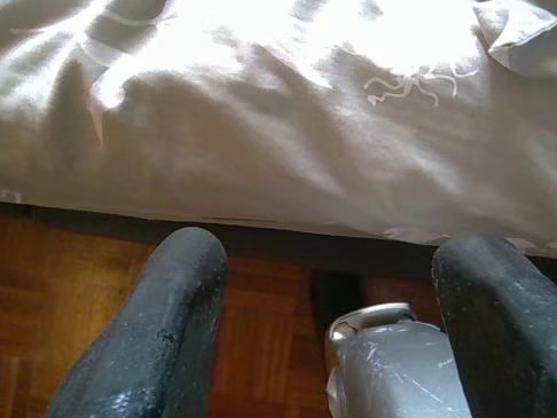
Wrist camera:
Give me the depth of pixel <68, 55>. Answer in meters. 0.254 m.
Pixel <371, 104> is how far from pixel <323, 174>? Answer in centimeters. 4.6 cm.
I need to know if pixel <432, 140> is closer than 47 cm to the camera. Yes.
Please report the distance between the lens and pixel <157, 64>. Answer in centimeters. 24.8 cm.
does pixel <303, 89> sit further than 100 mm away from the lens Yes.
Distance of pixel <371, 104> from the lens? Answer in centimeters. 23.8 cm.
